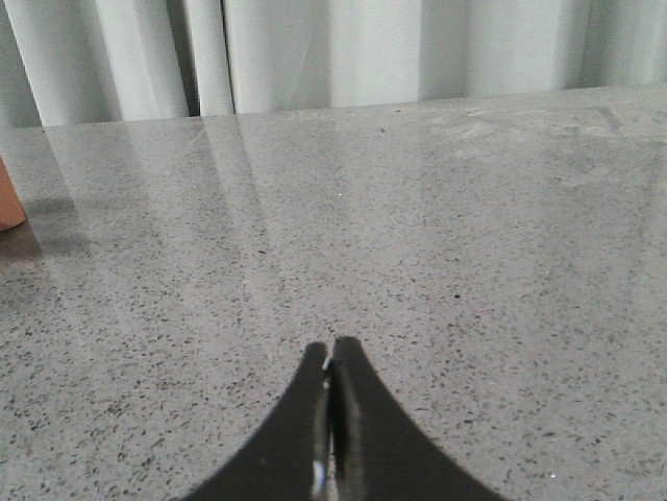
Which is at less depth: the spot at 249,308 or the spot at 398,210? The spot at 249,308
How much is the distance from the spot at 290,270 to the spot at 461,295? 0.099 metres
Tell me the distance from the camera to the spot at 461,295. 0.266 metres
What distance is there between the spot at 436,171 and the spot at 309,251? 0.155 metres
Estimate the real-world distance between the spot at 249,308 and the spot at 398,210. 0.142 metres
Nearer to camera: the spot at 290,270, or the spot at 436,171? The spot at 290,270
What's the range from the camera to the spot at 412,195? 0.384 metres
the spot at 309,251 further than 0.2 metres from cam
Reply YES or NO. YES
